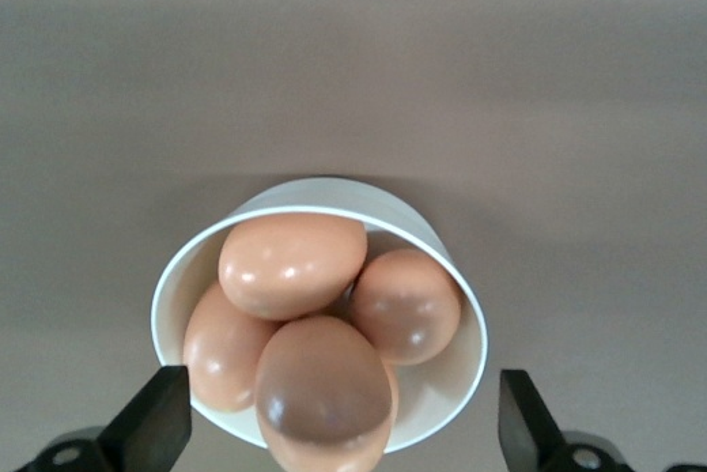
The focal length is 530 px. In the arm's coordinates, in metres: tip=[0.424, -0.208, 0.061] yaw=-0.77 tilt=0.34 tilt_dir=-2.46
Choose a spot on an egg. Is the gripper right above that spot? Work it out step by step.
Egg: pixel (325, 400)
Spot straight below the gripper: (351, 358)
Error right in the image ≈ -0.008 m
Error up in the image ≈ -0.008 m
Image right, in the arm's axes = (cos(yaw), sin(yaw)) = (cos(-0.77), sin(-0.77)) = (0.718, -0.696)
Image up, in the arm's axes = (-sin(yaw), cos(yaw)) = (0.696, 0.718)
Move = error right × image right + error up × image up = -0.008 × (0.718, -0.696) + (-0.008) × (0.696, 0.718) = (-0.011, 0.000) m
Goal = tip + move = (0.424, -0.208) + (-0.011, 0.000) = (0.413, -0.208) m
Distance to move = √((-0.011)² + 0.000²) = 0.011 m
Lined up (within 0.02 m)? 0.011 < 0.02, so yes
